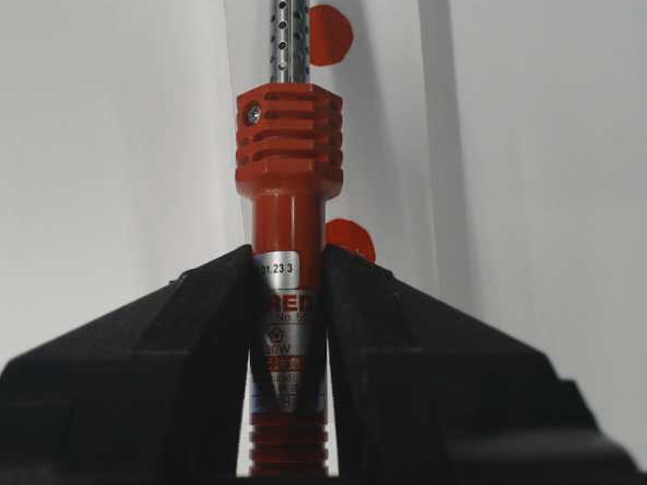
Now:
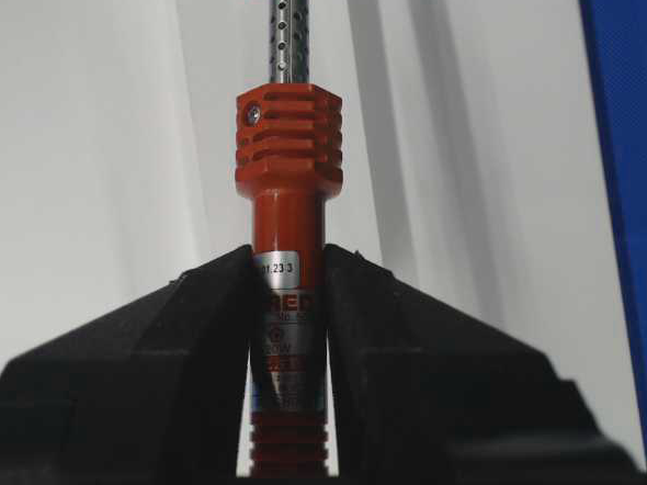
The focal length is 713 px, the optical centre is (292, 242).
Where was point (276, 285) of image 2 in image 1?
moved
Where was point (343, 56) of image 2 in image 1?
[415, 140]
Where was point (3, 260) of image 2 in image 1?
[21, 344]
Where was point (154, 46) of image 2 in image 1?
[197, 111]
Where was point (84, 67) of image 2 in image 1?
[117, 131]
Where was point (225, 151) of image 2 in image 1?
hidden
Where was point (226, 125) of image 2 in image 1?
hidden
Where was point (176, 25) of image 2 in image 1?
[222, 88]
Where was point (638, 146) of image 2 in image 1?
out of view
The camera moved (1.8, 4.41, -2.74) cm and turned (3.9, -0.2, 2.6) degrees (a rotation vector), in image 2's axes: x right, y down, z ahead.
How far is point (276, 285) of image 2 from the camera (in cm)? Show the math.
Same point in image 1: it moved, so can't triangulate
Depth by eye ≈ 15.1 cm
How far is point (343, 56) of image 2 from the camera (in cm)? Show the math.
Same point in image 1: (415, 140)
Lens distortion: small
Corrected for the turn = (415, 140) rotated by (-3.9, 0.2, -2.6) degrees = (413, 184)
Disparity in y = 184 - 56 = 128 px
Pixels from centre = 184 - 242 = -58 px
Depth = (focal length · move down - pixels from centre · move ahead) / disparity = (713 · 4.41 - (-58) · (-2.74)) / 128 = (3144.33 - 158.92) / 128 = 2985.41 / 128 = 23.3 cm
